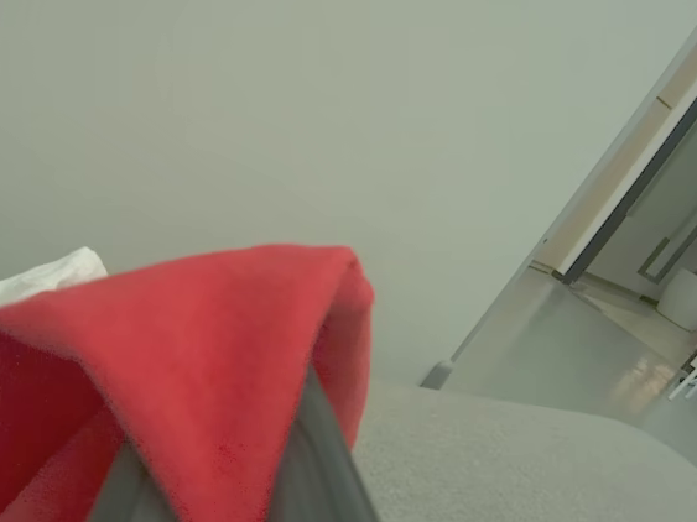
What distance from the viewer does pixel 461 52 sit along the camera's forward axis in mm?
774

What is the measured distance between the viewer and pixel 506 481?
53.1cm

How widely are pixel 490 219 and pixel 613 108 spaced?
0.242 m

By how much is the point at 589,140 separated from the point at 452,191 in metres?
0.253

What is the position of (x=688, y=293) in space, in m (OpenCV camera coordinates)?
(2.157, 0.206, 4.502)

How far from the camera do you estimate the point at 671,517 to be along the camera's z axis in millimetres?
673

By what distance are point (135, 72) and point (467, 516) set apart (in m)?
0.473

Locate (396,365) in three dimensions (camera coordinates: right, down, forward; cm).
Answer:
(7.3, 17.4, 105.9)

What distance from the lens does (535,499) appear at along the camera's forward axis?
534 millimetres

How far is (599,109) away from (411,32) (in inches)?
15.23

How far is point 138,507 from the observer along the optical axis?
2.38 inches

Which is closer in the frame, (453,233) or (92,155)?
(92,155)

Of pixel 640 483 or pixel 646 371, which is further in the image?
pixel 646 371

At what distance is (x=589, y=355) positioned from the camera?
2867 mm

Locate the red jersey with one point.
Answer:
[186, 345]

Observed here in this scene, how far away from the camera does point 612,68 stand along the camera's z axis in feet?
3.077

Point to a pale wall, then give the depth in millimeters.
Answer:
(225, 12), 584 millimeters

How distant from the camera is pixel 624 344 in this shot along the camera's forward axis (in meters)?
3.423

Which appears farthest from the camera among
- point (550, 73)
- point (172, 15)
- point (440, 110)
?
point (550, 73)
